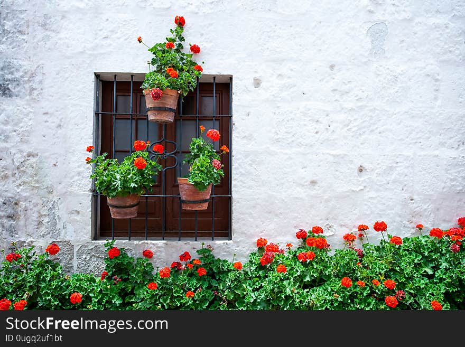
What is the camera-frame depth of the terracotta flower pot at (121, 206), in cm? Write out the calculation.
Opposite edges: (107, 201), (139, 201)
Physical size parallel to the image plane ≈ 22.6 cm
Apparent size = 139 − 107 = 32 px
Focal length ≈ 340 px
Distance from the camera = focal length × physical size ÷ apparent size = 340 × 22.6 ÷ 32 = 240.1 cm
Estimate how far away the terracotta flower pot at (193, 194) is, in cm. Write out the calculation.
Opposite edges: (178, 191), (211, 191)
Physical size parallel to the image plane ≈ 23.3 cm
Apparent size = 211 − 178 = 33 px
Distance from the camera = focal length × physical size ÷ apparent size = 340 × 23.3 ÷ 33 = 240.1 cm
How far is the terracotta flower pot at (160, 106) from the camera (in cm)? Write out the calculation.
Opposite edges: (144, 94), (179, 94)
Physical size parallel to the image plane ≈ 25.9 cm
Apparent size = 179 − 144 = 35 px
Distance from the camera = focal length × physical size ÷ apparent size = 340 × 25.9 ÷ 35 = 251.6 cm
